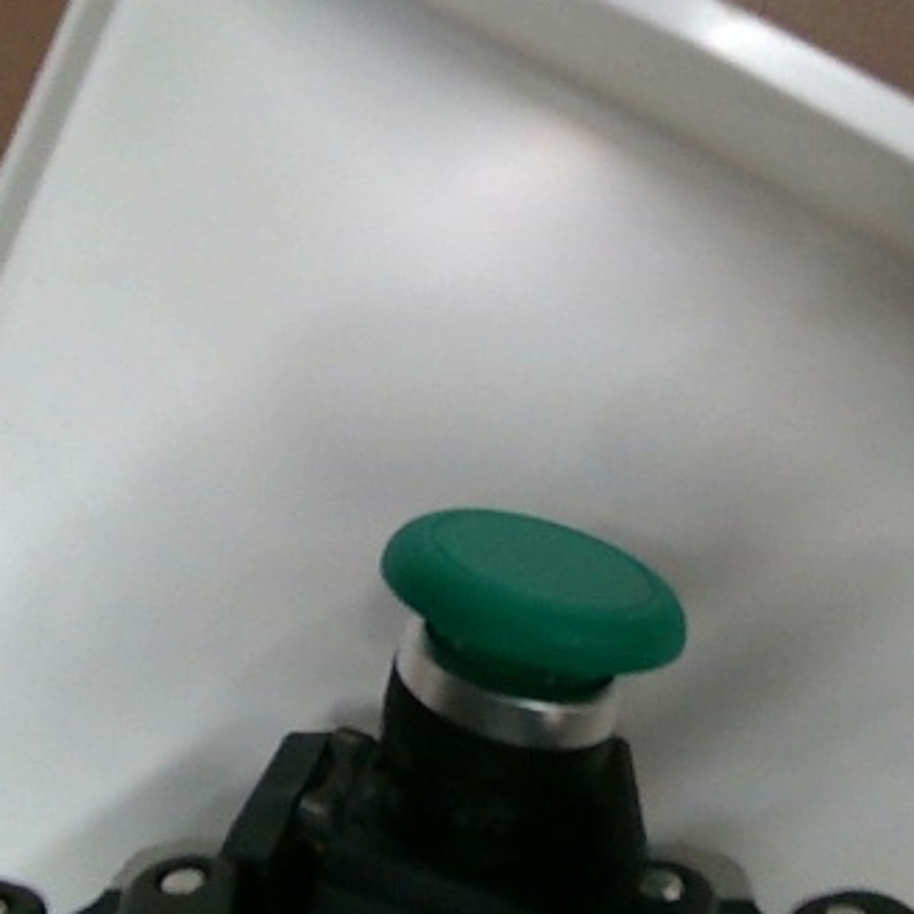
What's the grasp width for the green button @ [539, 614], in centimetres? Leave out the unit.
Answer:
3.6
How far is the green button @ [539, 614] from where the picture was taken, in centimetres? Leave out the unit.
Answer:
12.2
